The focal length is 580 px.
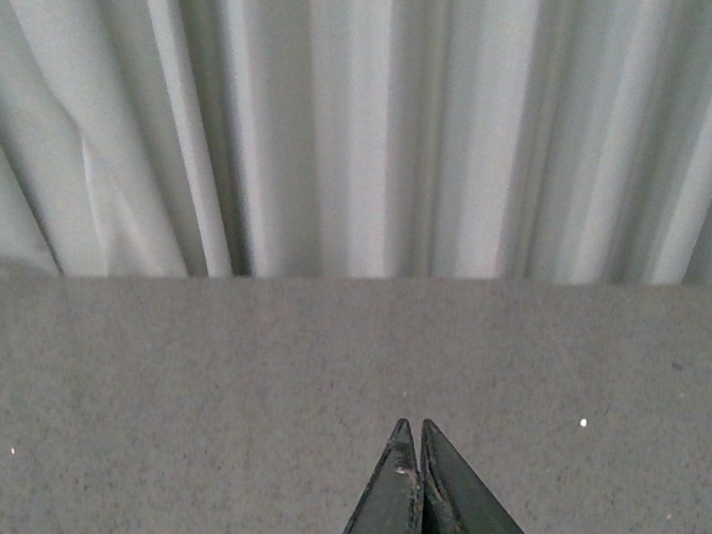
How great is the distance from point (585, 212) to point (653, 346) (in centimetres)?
17.0

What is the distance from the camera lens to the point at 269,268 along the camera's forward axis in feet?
2.317

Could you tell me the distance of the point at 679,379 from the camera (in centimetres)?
52.4

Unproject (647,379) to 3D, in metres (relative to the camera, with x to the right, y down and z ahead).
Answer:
(0.269, 0.104, 0.524)

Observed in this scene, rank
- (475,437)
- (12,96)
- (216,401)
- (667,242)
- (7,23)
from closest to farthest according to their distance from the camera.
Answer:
(475,437) < (216,401) < (7,23) < (12,96) < (667,242)

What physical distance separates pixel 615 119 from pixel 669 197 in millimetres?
131

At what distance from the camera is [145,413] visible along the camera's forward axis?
486 mm

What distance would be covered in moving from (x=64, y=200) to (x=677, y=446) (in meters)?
0.670

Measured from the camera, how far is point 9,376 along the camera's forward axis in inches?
20.76

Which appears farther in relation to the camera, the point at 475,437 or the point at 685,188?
the point at 685,188

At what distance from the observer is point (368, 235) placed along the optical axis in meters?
0.687

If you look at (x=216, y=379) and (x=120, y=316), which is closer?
(x=216, y=379)

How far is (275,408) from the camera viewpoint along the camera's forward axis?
0.489 m

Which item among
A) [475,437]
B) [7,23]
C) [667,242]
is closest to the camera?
[475,437]

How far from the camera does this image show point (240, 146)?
63.3 centimetres

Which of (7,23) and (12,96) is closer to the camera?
(7,23)

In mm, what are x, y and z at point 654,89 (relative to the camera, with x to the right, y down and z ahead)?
(303, -180, 595)

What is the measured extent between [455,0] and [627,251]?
0.363 m

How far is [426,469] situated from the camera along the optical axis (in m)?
0.082

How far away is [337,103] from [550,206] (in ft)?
0.919

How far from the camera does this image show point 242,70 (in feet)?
1.903

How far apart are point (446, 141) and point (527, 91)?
4.16 inches

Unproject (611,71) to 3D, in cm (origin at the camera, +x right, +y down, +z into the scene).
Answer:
(25.3, -19.3, 58.4)
